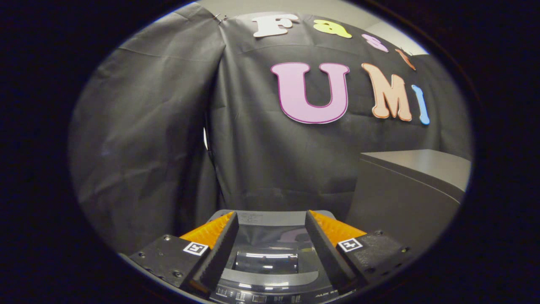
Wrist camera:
the black cloth wall at (168, 127) distance to camera (centimeters):
27.4
relative depth the spot at (216, 201) wrt the spot at (210, 91) (centimeters):
8.0
the spot at (160, 175) camera depth (centimeters):
25.2
dist the black cloth wall at (168, 127) to the spot at (160, 175) (centimeters):
14.0
distance from the spot at (248, 72) to the spot at (339, 152) (centimeters):
51.5
measured depth of the spot at (339, 152) (centimeters):
49.2
